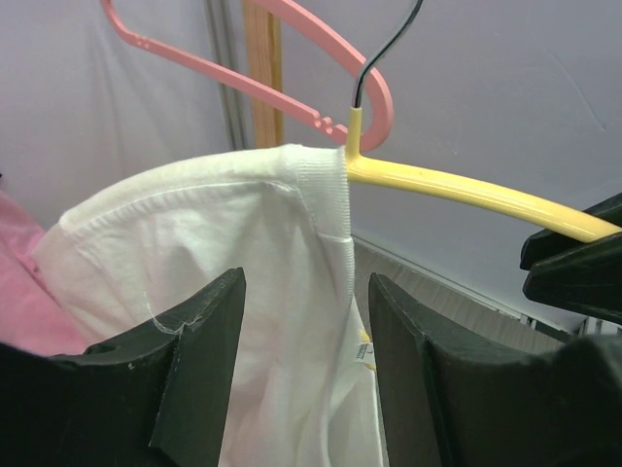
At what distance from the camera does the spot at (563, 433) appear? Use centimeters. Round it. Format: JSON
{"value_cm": 4}
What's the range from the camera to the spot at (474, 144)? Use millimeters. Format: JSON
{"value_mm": 544}
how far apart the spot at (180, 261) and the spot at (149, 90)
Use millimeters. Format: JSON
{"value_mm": 542}
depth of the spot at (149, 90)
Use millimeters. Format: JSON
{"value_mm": 607}
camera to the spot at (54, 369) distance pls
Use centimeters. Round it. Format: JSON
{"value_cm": 4}
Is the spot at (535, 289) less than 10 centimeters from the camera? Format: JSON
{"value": false}
